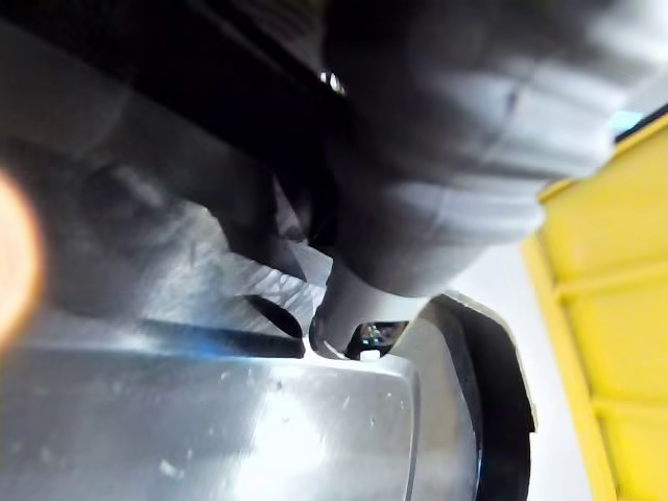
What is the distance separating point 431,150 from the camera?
0.123 meters

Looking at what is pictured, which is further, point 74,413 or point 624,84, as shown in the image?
point 74,413

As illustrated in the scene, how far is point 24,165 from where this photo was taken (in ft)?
0.599

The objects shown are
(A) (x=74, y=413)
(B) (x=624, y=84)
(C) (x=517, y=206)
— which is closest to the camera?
(B) (x=624, y=84)

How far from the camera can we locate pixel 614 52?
88 mm

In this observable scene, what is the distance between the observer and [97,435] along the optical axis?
20.2cm

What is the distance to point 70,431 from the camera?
19.4cm

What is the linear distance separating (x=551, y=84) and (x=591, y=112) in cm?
1.4

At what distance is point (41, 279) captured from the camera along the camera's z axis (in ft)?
0.633

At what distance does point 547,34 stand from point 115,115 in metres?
0.233

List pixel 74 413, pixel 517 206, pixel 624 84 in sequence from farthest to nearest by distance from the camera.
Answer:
pixel 74 413 → pixel 517 206 → pixel 624 84

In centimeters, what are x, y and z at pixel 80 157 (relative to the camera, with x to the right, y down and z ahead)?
(-16.5, -6.4, 19.8)

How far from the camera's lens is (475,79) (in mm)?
102

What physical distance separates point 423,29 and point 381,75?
21 mm

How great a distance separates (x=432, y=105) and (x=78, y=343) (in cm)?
24.6

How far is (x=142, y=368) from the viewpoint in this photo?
0.722 feet

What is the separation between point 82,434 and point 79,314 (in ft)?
0.247

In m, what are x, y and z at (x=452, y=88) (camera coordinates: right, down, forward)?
(0.037, -0.058, 0.106)

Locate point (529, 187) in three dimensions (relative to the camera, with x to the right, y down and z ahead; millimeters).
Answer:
(79, -31, 135)

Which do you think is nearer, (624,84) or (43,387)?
(624,84)

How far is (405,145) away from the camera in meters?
0.127

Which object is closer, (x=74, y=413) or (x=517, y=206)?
(x=517, y=206)
